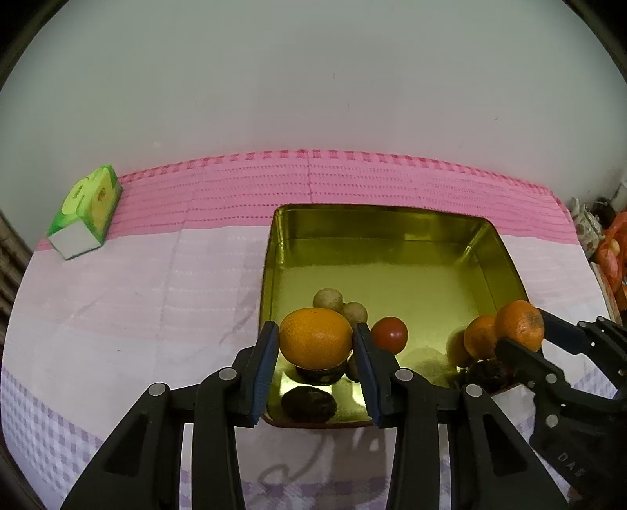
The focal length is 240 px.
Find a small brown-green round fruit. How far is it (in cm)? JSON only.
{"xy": [327, 298], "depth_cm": 18.8}
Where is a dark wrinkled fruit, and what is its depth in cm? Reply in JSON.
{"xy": [305, 404], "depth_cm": 13.8}
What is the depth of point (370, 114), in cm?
29.8
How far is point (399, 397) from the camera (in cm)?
6.9
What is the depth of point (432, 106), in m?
0.28
